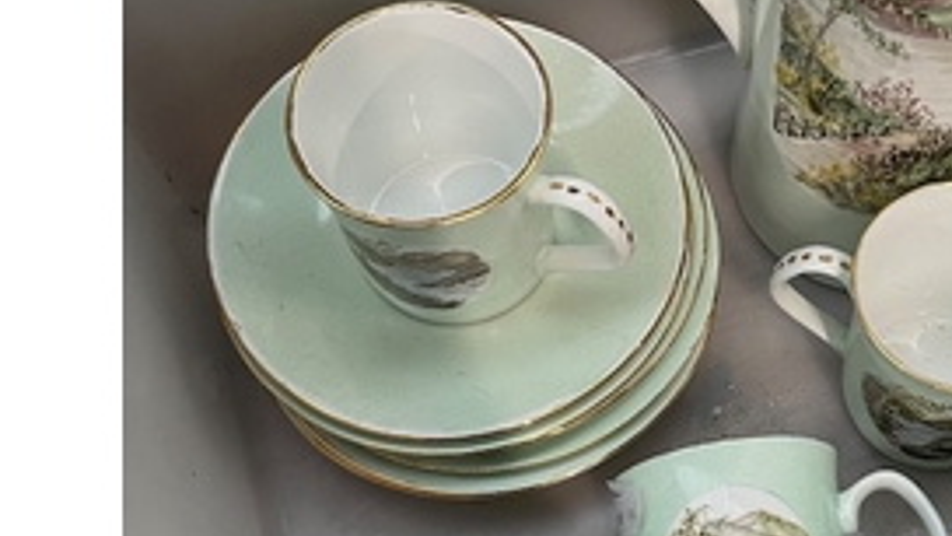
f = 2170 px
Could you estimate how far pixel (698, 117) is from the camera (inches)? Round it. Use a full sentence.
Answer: The depth of pixel (698, 117) is 24 in.
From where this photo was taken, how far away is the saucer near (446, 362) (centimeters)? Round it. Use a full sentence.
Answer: The estimated depth of the saucer near (446, 362) from the camera is 51 cm.
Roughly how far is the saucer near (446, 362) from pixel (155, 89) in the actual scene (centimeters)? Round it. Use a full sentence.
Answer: The distance from the saucer near (446, 362) to pixel (155, 89) is 11 cm.
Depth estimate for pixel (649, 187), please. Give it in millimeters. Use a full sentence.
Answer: Measured from the camera, pixel (649, 187) is 529 mm away.
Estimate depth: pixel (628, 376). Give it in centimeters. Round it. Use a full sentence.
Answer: From where the picture was taken, pixel (628, 376) is about 51 cm away.
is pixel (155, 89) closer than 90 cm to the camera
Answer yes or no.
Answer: yes
